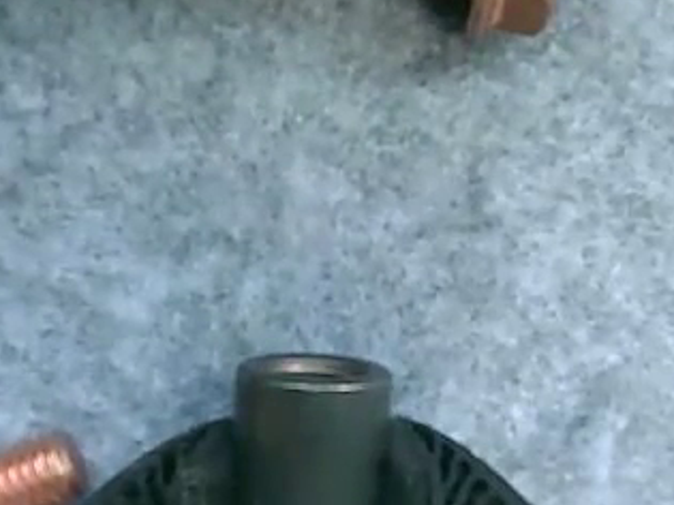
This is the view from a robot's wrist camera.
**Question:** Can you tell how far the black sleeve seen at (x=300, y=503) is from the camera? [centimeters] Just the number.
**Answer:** 11.2

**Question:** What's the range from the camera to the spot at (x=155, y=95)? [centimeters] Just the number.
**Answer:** 14.2

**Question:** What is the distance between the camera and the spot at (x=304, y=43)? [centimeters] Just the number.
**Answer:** 14.1

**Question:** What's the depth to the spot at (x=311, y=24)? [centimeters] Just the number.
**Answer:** 14.1

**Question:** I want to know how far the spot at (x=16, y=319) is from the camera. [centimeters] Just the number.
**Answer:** 14.3

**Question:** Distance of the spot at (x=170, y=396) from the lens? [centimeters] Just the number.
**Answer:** 14.3

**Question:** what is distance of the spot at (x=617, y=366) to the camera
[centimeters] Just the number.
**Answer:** 14.1

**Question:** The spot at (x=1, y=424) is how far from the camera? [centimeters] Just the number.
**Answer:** 14.3

